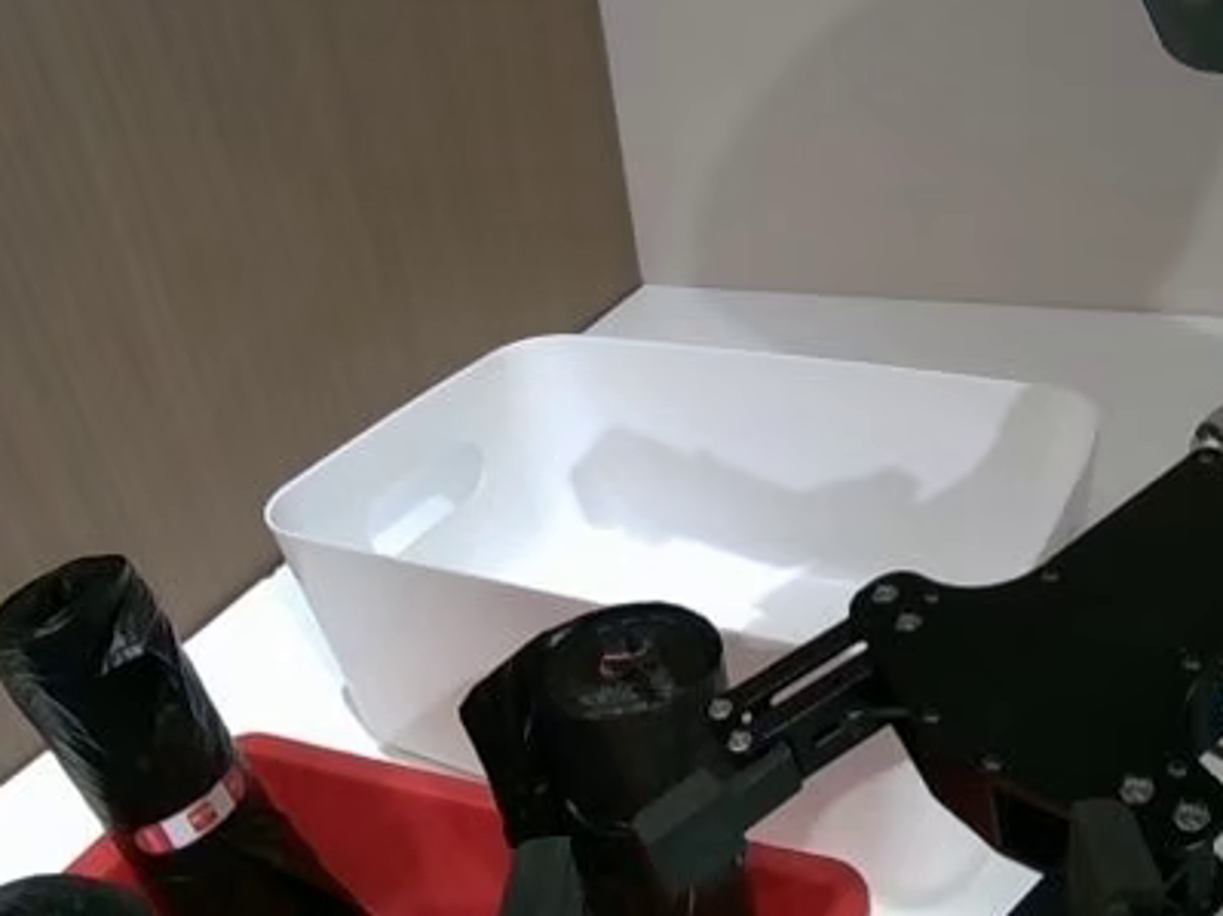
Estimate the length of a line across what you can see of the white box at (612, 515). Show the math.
Physical size: about 30.0 cm
Edge pixels: (321, 618), (1004, 379)
Size in pixels = sqrt((1004 - 321)^2 + (618 - 379)^2) = 724 px
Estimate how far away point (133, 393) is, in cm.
57.0
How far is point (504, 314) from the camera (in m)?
0.835
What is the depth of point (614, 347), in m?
0.596
